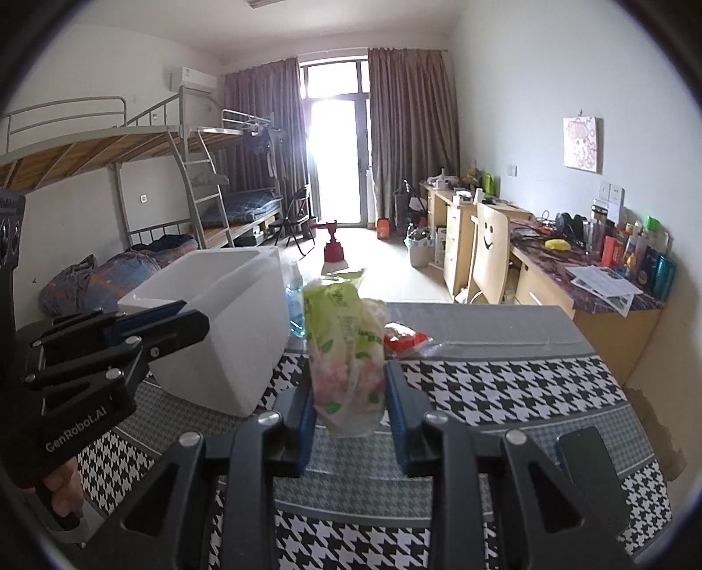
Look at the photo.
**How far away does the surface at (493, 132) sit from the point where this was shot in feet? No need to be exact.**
Close to 6 feet.

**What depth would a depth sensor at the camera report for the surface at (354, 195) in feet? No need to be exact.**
Roughly 12 feet from the viewpoint.

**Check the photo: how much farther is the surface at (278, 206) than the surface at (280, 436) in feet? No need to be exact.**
11 feet, approximately.

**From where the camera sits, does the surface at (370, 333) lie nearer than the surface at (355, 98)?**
yes

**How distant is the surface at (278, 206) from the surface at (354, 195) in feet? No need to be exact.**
Estimated: 4 feet.

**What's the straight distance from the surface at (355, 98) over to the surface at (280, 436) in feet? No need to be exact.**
Approximately 13 feet.

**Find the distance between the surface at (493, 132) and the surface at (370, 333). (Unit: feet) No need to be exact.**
Around 9 feet.

